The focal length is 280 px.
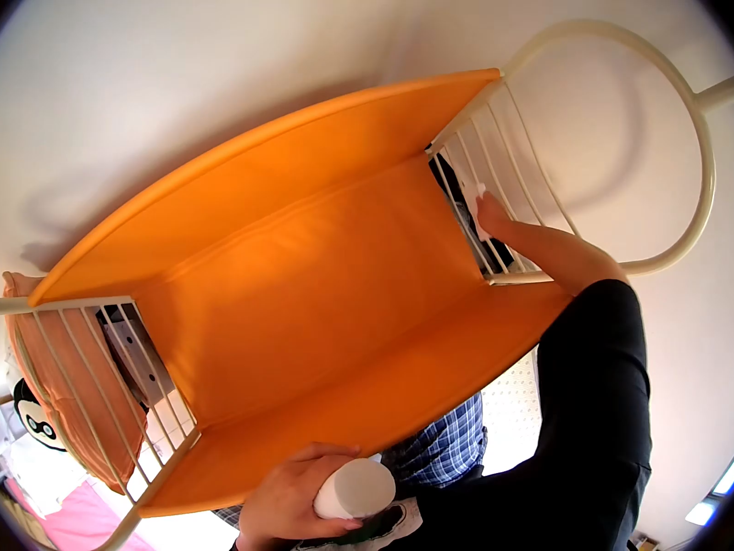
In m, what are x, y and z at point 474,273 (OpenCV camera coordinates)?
(0.240, -0.003, 0.595)

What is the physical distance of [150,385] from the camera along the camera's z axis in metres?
0.497

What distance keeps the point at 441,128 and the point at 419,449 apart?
56.4 centimetres

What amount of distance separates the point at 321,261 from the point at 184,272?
29.1 centimetres

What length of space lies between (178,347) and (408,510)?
537mm

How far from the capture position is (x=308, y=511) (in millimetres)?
175

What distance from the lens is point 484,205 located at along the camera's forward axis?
0.502 metres

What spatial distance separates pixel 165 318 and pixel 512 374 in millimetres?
812

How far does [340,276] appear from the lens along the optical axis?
1.772 feet

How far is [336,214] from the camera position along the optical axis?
1.775ft

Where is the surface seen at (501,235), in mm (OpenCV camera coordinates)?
(235, -68, 446)

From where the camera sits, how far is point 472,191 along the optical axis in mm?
530

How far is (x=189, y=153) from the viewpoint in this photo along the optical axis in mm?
321

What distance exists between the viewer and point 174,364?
488 millimetres

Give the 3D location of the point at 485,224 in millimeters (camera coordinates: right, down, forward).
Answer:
(221, -94, 486)

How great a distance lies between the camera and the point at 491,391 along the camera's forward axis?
1.867ft

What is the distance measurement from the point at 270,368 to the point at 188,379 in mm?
198
